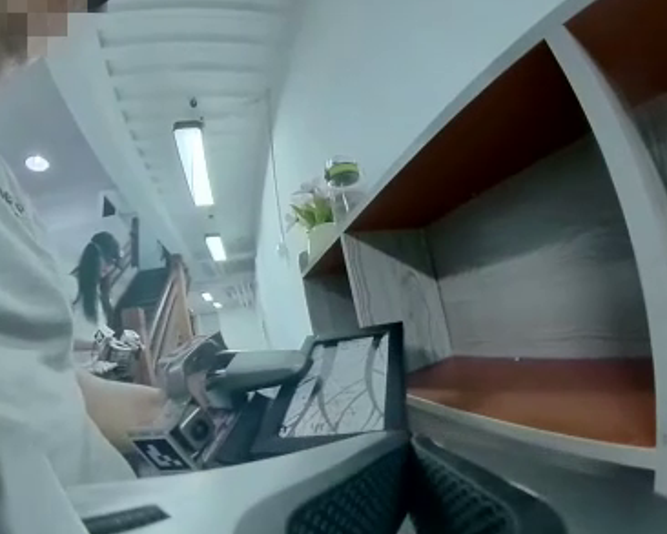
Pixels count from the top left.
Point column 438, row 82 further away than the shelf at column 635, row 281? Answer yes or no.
Yes.
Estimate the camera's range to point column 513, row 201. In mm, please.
Approximately 244 millimeters.
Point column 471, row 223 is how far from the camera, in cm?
Approximately 30.6 centimeters.
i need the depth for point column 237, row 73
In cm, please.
Approximately 170.7 centimeters.
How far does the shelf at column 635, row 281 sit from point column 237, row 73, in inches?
Approximately 87.9 inches.
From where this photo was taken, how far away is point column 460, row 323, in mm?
Approximately 338 millimeters.
